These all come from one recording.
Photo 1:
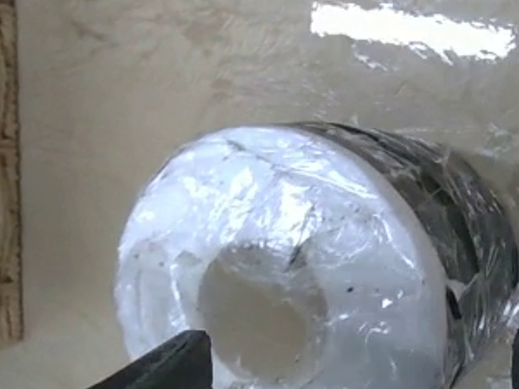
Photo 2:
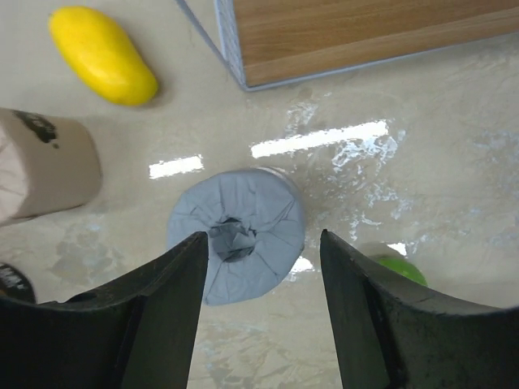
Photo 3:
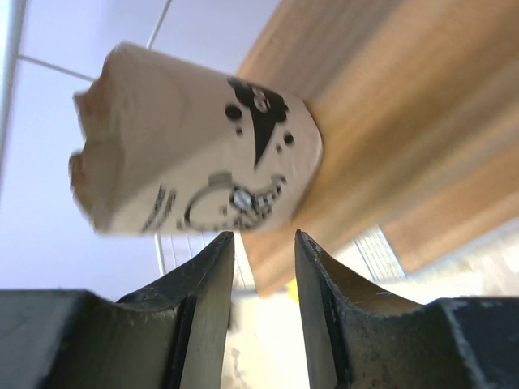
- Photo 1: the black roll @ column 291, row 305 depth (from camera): 172 mm.
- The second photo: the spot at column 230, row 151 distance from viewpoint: 351 mm.
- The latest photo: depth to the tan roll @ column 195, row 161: 144 mm.
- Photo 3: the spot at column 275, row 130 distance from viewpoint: 171 mm.
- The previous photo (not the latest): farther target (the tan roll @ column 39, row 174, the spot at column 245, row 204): The tan roll @ column 39, row 174.
